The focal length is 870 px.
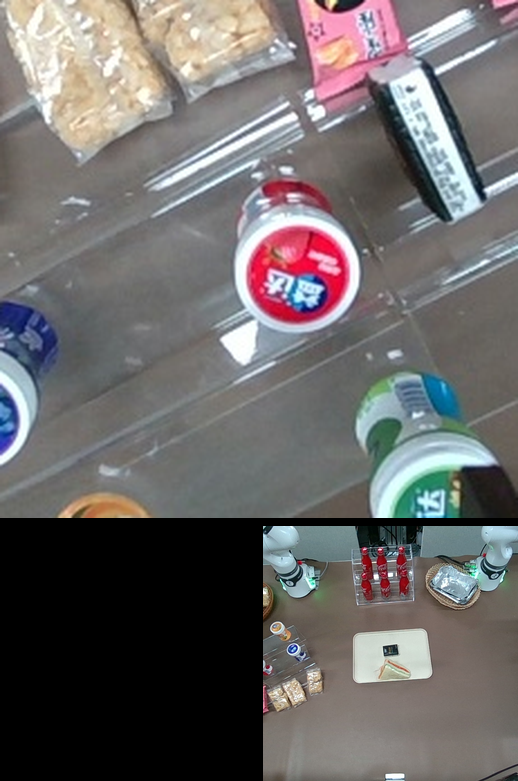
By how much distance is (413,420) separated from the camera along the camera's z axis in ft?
1.22

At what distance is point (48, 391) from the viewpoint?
1.884ft

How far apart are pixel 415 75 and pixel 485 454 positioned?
16.4cm

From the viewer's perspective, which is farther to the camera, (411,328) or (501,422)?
(501,422)

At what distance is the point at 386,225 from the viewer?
547 millimetres

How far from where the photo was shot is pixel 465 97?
20.70 inches

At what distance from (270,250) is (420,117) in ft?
0.30

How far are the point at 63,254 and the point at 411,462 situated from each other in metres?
0.29

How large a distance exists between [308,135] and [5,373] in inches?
9.28

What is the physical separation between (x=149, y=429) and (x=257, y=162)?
185mm

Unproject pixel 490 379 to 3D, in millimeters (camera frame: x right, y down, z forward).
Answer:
(153, 79, 581)

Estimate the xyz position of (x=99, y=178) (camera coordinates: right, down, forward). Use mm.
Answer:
(-99, -51, 535)

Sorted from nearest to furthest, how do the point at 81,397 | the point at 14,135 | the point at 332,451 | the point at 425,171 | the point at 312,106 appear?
the point at 425,171, the point at 332,451, the point at 312,106, the point at 14,135, the point at 81,397

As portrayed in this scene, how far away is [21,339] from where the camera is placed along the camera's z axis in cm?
43.5

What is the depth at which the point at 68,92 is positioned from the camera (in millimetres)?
484

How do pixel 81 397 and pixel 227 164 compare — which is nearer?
pixel 227 164

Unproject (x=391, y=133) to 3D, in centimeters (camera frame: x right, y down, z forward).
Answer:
(6.1, -5.8, 39.5)

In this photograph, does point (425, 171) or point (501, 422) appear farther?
point (501, 422)

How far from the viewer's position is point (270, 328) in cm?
42.6

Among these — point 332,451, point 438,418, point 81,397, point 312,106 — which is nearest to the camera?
point 438,418

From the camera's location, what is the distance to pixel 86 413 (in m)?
0.58

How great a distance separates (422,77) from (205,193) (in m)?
0.19

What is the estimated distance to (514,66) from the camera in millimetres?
521
